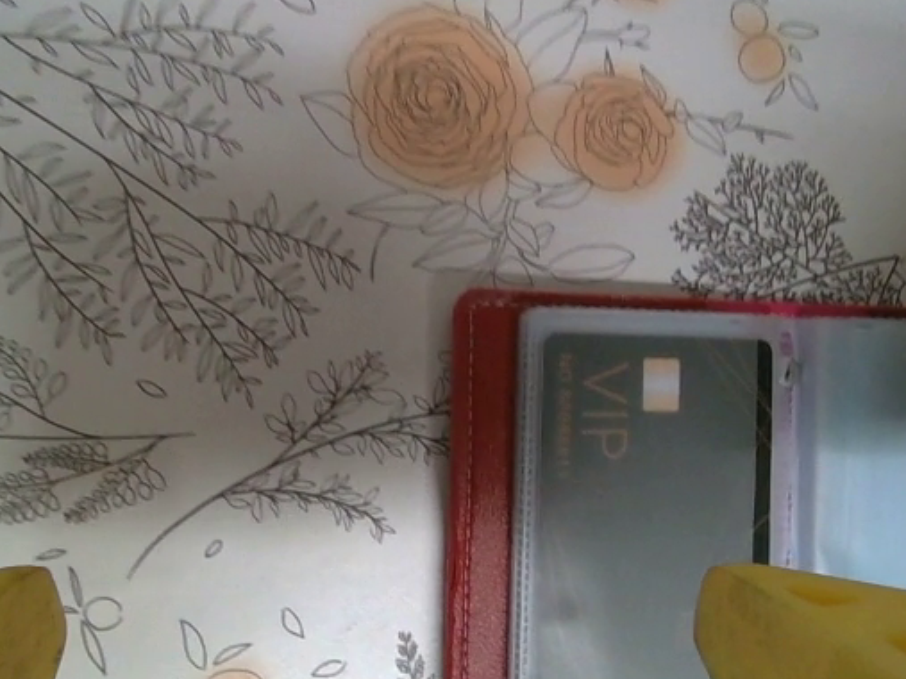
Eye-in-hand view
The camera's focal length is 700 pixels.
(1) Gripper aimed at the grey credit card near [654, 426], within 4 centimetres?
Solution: No
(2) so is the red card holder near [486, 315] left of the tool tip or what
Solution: No
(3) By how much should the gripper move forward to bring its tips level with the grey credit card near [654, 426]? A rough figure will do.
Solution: 6 centimetres in the pointing direction.
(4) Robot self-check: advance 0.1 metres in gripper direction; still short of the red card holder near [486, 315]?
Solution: No
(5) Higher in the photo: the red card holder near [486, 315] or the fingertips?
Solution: In the photo, the red card holder near [486, 315] appears higher than the fingertips.
